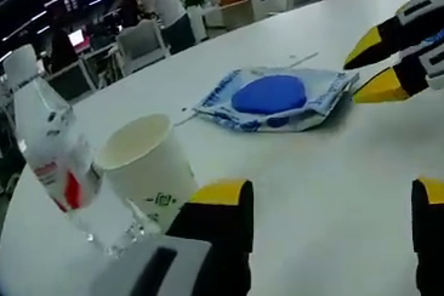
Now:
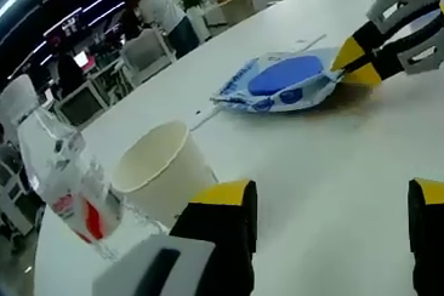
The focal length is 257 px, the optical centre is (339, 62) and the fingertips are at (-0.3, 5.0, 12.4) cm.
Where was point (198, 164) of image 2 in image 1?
[178, 157]
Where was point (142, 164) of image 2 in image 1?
[125, 147]
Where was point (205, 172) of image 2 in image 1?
[184, 166]
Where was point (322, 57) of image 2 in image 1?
[304, 78]
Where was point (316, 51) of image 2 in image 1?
[300, 71]
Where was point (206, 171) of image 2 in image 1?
[185, 165]
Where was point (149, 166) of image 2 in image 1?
[132, 150]
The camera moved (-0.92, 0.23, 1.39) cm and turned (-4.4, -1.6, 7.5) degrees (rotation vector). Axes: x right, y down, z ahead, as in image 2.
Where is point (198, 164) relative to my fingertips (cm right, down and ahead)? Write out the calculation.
Same point in image 1: (178, 157)
Lens distortion: too large to triangulate
Depth ≈ 13.7 cm
Right of the camera ≈ -9.0 cm
Down from the camera ≈ 6.5 cm
Offset = (right, down, depth) − fingertips = (-9.0, 6.5, 13.7) − (-0.3, 5.0, 12.4) = (-8.7, 1.5, 1.3) cm
Would closing now pinch that exact spot? no
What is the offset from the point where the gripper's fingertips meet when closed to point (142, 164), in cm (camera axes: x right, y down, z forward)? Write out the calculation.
Same point in image 1: (125, 147)
Lens distortion: too large to triangulate
Depth ≈ 13.5 cm
Right of the camera ≈ -14.4 cm
Down from the camera ≈ 7.4 cm
Offset = (right, down, depth) − fingertips = (-14.4, 7.4, 13.5) − (-0.3, 5.0, 12.4) = (-14.1, 2.4, 1.1) cm
Would closing now pinch that exact spot? no
